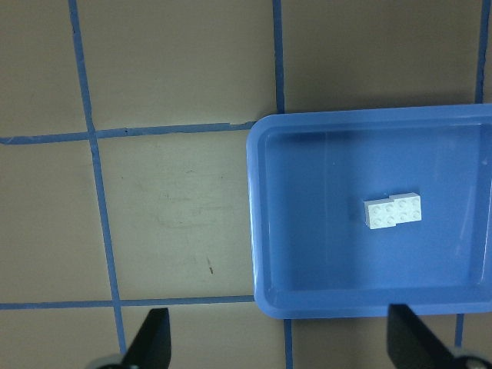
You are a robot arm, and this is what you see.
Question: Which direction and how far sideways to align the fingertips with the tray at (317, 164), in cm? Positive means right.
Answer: 7.3

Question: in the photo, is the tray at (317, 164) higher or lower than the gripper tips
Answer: higher

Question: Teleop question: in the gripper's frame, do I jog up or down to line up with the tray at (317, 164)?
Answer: up

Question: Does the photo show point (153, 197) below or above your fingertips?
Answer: above

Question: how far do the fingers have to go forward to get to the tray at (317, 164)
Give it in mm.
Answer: 302

